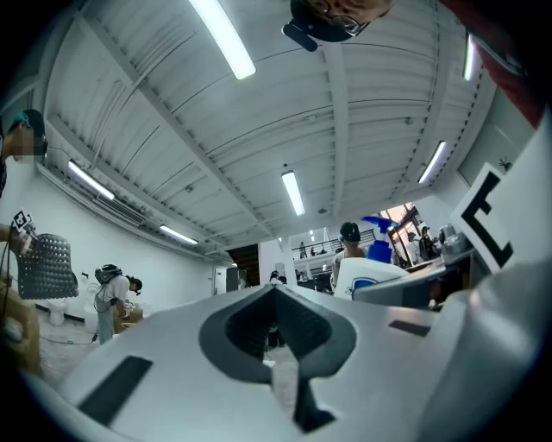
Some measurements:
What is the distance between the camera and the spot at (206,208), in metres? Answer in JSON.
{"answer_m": 2.57}
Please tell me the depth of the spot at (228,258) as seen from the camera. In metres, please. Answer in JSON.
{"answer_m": 5.04}
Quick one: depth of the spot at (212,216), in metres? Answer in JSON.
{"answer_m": 2.83}
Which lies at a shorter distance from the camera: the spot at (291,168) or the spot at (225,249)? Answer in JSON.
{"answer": "spot at (291,168)"}
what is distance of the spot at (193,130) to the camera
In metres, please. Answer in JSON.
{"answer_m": 1.25}
